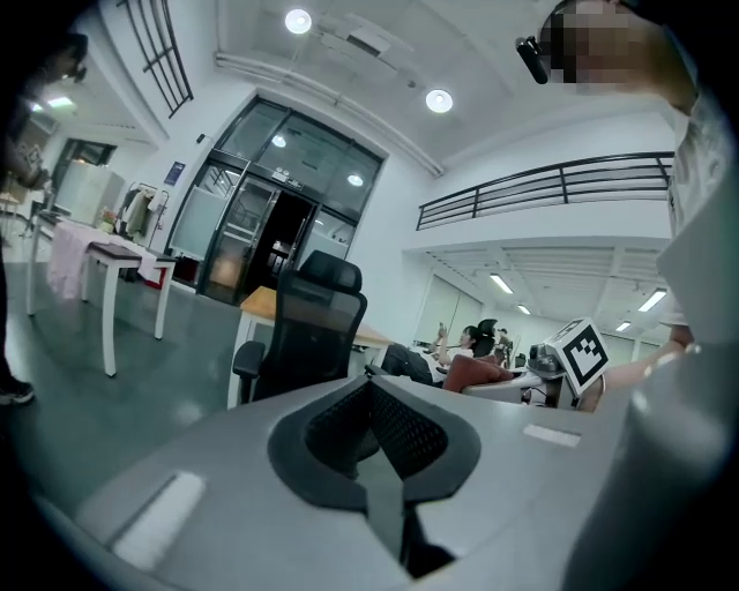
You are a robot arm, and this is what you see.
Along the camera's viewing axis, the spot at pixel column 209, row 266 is 248 centimeters out.
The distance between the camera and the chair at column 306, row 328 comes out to 83 centimeters.
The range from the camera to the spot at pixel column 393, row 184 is 367 centimeters.
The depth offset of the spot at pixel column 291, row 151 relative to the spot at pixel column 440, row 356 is 136 centimeters.
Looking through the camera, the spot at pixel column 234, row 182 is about 248 centimeters away.
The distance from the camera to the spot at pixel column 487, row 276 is 397 centimeters.
